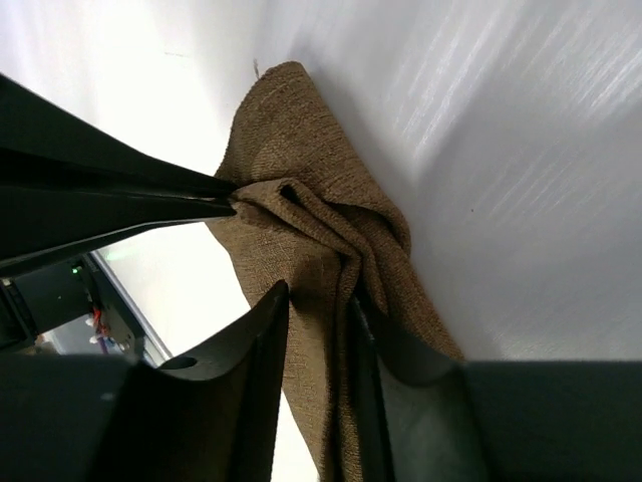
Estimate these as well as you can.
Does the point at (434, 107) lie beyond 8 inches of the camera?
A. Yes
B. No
B. No
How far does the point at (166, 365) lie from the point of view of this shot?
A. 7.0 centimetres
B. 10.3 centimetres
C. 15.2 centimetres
A. 7.0 centimetres
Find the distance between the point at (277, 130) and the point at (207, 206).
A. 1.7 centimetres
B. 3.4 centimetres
B. 3.4 centimetres
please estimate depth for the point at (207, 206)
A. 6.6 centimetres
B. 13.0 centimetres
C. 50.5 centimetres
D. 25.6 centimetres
B. 13.0 centimetres
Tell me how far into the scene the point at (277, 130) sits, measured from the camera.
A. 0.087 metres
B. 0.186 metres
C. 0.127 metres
C. 0.127 metres
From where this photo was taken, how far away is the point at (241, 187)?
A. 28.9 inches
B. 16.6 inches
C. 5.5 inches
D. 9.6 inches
C. 5.5 inches
